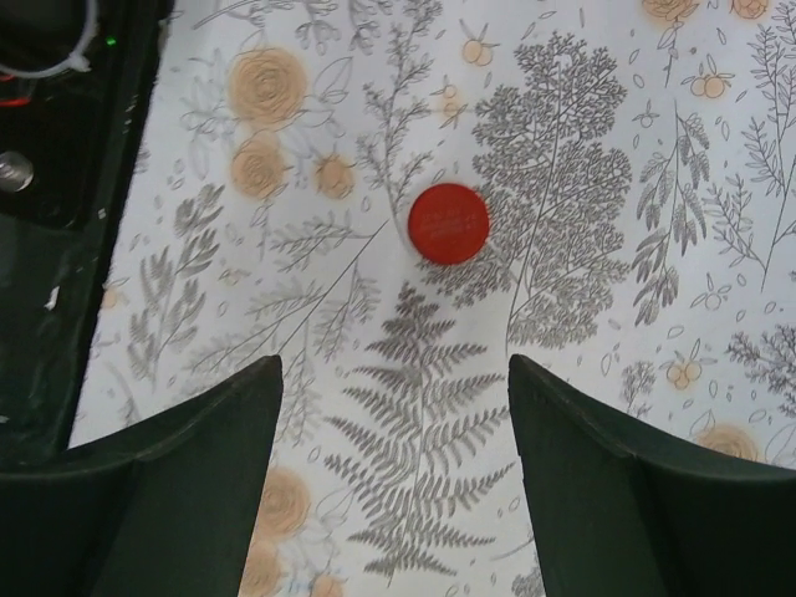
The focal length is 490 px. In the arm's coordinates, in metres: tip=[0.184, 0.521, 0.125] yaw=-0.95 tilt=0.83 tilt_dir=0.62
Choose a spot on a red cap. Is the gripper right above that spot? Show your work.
Red cap: pixel (448, 224)
Where the gripper would land: (396, 333)
Offset right in the image ≈ 0.025 m
Offset up in the image ≈ 0.054 m
Image right, in the arm's axes = (cos(yaw), sin(yaw)) = (cos(-0.95), sin(-0.95)) = (0.582, -0.813)
Image up, in the arm's axes = (-sin(yaw), cos(yaw)) = (0.813, 0.582)
Move = offset right × image right + offset up × image up = 0.025 × (0.582, -0.813) + 0.054 × (0.813, 0.582) = (0.058, 0.011) m
Target = tip + move = (0.184, 0.521) + (0.058, 0.011) = (0.242, 0.532) m
Distance to move = √(0.058² + 0.011²) = 0.059 m
Lined up (within 0.02 m)? 0.059 ≥ 0.02, so no
